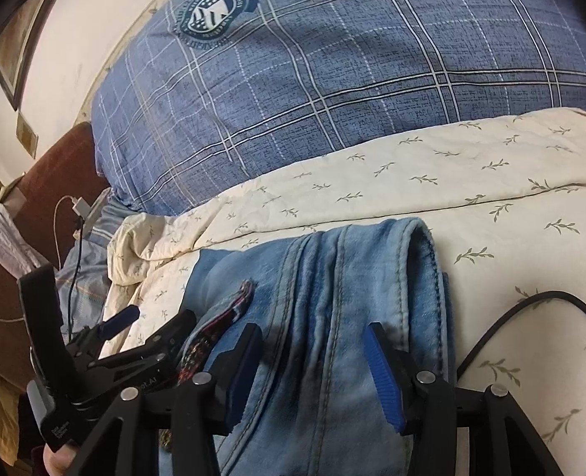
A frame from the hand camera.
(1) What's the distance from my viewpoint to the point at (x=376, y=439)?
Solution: 78 millimeters
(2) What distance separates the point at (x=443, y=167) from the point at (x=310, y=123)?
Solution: 179 millimeters
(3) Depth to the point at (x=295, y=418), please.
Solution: 98 millimeters
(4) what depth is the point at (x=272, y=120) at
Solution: 328 millimeters
